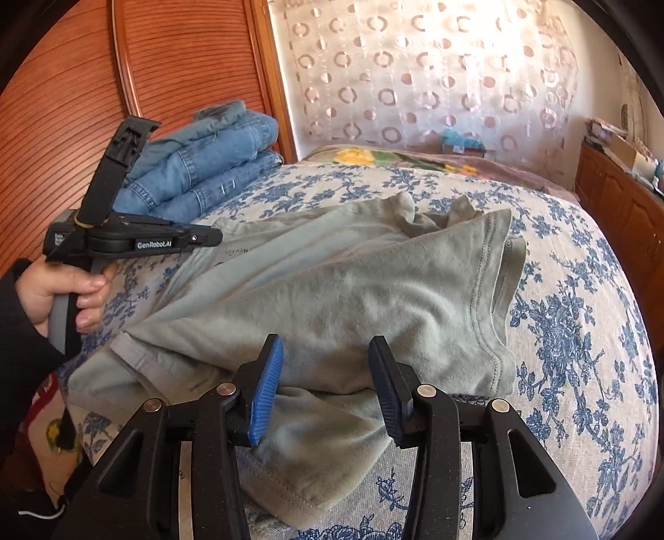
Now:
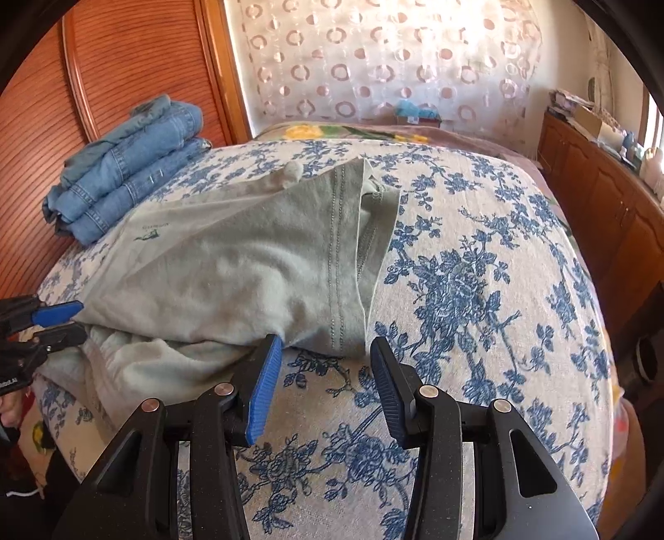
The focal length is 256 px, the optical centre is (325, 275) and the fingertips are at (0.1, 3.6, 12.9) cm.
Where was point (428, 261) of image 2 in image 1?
[538, 305]
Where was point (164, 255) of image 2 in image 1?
[286, 283]
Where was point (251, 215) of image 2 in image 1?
[410, 253]
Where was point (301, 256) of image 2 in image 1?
[448, 299]
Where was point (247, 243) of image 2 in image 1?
[397, 281]
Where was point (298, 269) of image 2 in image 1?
[448, 313]
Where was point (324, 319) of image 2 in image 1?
[486, 362]
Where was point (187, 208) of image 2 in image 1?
[286, 229]
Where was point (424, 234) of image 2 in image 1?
[530, 279]
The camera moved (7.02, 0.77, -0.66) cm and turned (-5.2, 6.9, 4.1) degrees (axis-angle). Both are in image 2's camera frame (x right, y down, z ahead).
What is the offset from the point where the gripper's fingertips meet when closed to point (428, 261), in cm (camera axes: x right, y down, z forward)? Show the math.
In image 1: (538, 305)
Lens distortion: too large to triangulate
Depth by eye ≈ 16.4 cm
Right of the camera ≈ 7.0 cm
Down from the camera ≈ -0.9 cm
From the fingertips = (right, down, depth) - fingertips = (7.0, -0.9, 16.4) - (0.1, 3.6, 12.9) = (6.9, -4.5, 3.5) cm
Between the fingers? no
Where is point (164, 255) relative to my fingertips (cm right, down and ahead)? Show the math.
In image 1: (286, 283)
Lens distortion: too large to triangulate
Depth by eye ≈ 15.3 cm
Right of the camera ≈ -11.2 cm
Down from the camera ≈ -1.4 cm
From the fingertips = (right, down, depth) - fingertips = (-11.2, -1.4, 15.3) - (0.1, 3.6, 12.9) = (-11.3, -5.0, 2.4) cm
Between the fingers? no
